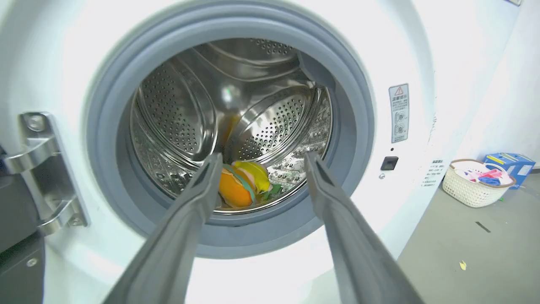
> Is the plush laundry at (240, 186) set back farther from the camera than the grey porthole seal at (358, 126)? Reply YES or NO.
YES
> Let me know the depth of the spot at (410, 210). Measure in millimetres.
324 mm
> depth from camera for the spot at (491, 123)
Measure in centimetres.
103.0 cm
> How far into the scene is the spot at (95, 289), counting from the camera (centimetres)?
27.0 cm
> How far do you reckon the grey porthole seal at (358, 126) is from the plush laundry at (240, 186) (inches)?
13.2 in
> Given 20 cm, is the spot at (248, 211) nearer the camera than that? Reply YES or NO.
NO
